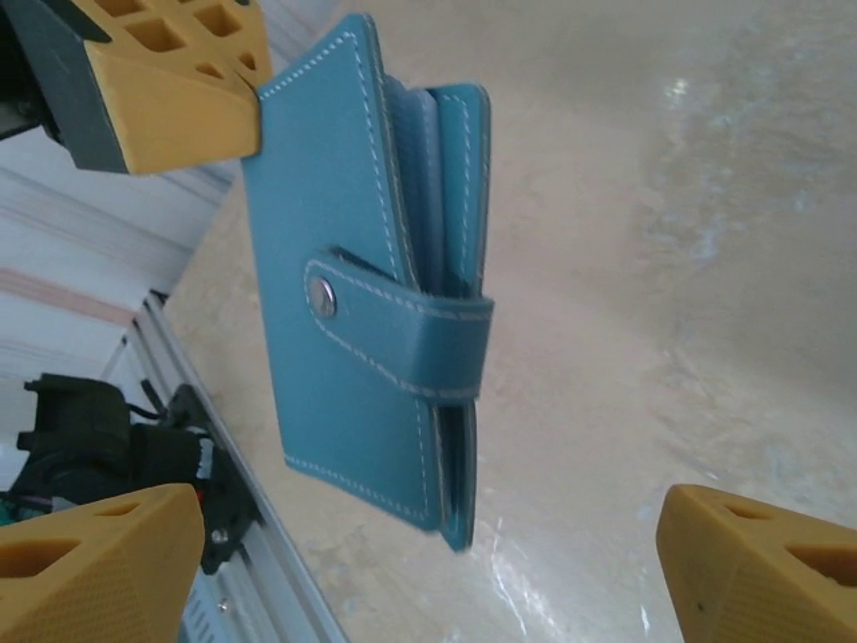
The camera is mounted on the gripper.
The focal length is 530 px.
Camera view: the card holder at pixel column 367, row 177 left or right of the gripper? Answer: left
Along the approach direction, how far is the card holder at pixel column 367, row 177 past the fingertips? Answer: 1.5 inches
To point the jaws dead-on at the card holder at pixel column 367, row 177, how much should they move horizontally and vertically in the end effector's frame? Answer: left 0.5 inches, then up 2.0 inches
